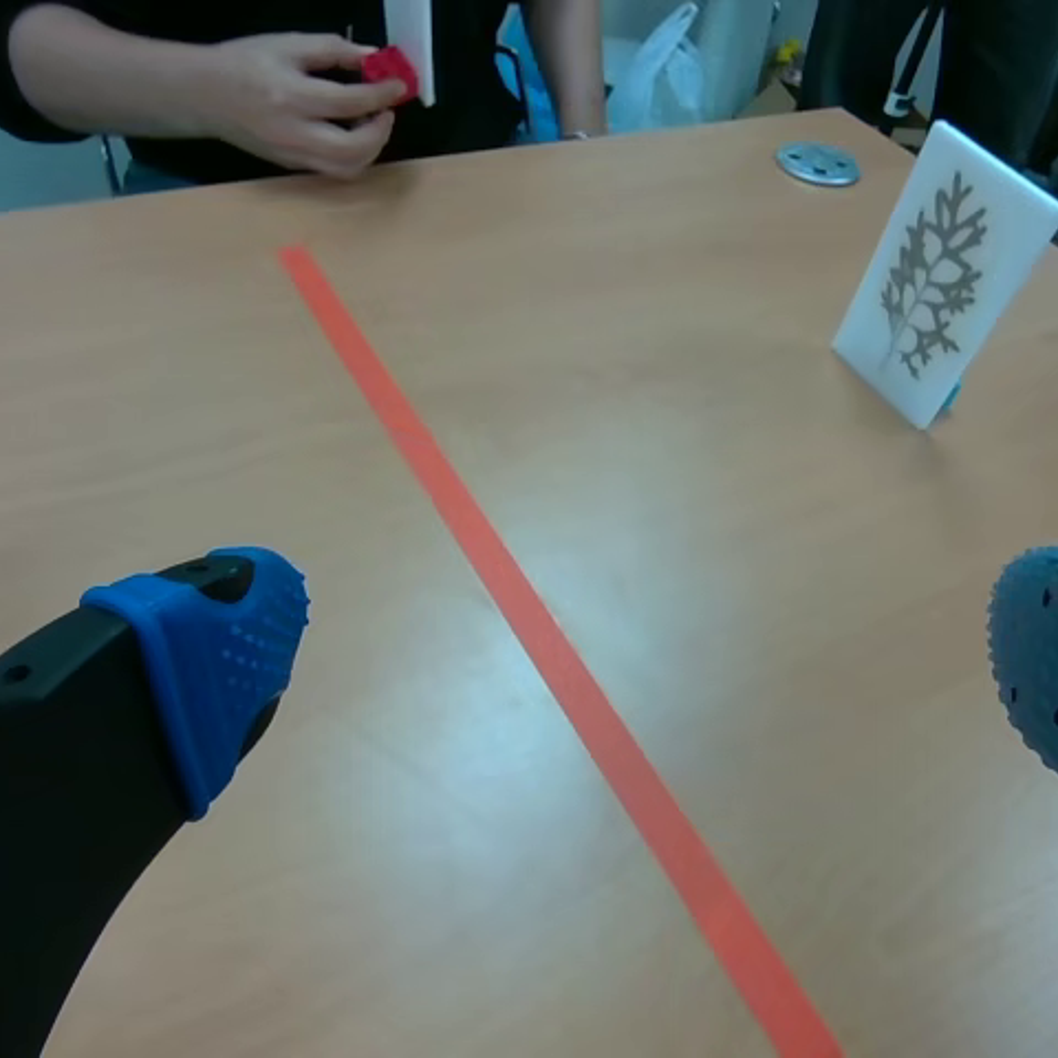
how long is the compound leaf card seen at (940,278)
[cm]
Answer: 14.6 centimeters
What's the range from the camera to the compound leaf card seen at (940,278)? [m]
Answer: 0.478 meters
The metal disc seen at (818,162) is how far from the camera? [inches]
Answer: 28.6 inches
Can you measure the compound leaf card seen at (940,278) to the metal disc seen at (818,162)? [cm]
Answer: 30.5 centimeters
